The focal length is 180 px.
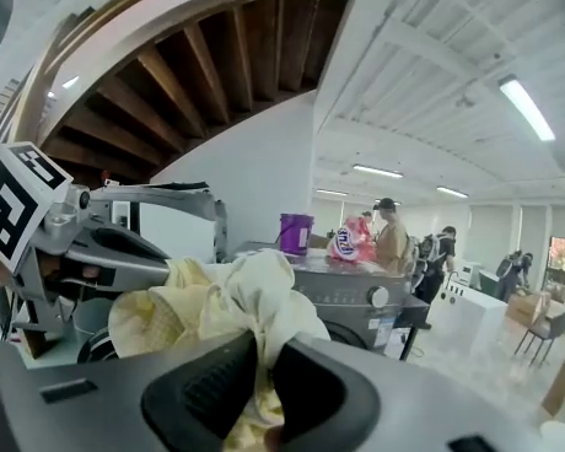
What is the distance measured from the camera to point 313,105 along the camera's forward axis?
6.421 ft

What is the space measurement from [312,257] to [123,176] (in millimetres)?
1919

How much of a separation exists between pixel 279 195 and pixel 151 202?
147.0 cm

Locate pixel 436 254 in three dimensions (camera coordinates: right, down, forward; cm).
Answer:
(202.3, 33.6, 205.7)

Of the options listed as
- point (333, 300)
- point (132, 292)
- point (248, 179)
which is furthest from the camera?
point (248, 179)

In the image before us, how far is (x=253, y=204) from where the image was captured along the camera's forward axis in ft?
6.341

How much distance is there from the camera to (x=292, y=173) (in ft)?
6.483

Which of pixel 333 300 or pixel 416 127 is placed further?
pixel 416 127

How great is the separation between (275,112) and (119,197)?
182.5 centimetres

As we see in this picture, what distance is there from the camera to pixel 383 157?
364.3 cm

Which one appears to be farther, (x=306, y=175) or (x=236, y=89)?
(x=306, y=175)

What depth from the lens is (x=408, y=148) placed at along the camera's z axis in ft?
9.535

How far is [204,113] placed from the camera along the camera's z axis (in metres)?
1.530

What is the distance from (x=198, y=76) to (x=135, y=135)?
29.39 inches

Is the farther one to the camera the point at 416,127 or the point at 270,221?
the point at 416,127

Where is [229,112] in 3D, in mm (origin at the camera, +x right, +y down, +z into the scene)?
(-518, -1159, 1693)

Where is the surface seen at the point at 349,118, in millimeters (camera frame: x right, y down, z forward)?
(1010, -1607, 2548)

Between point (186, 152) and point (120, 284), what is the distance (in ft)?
6.691

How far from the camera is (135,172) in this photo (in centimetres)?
159.7

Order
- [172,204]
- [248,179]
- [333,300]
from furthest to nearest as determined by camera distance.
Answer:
1. [248,179]
2. [172,204]
3. [333,300]

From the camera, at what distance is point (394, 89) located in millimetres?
1711

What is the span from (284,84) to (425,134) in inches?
92.10

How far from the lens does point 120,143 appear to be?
1.089m
